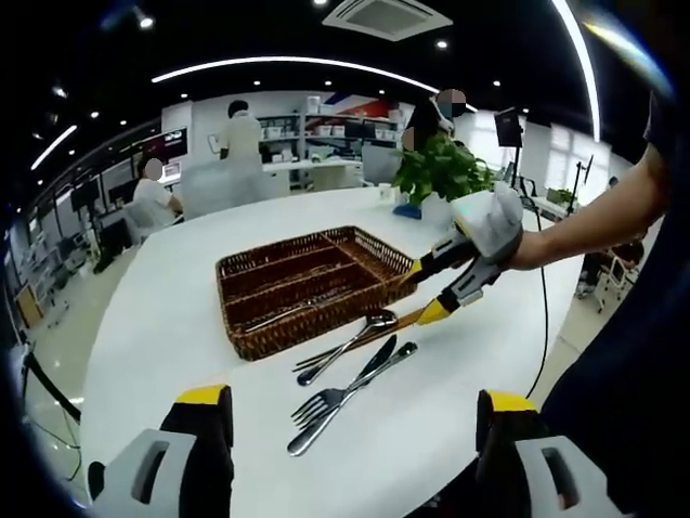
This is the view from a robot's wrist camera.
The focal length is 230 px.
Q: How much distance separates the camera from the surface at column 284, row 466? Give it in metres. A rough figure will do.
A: Close to 0.15 metres.
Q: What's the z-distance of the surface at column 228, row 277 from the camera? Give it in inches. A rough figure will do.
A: The depth is 15 inches.
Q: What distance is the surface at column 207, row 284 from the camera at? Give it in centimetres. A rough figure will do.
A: It's roughly 41 centimetres from the lens.
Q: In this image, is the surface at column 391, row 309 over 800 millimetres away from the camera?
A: No
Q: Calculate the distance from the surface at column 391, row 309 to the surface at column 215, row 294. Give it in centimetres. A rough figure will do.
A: Roughly 33 centimetres in a straight line.
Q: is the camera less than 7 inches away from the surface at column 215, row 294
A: No
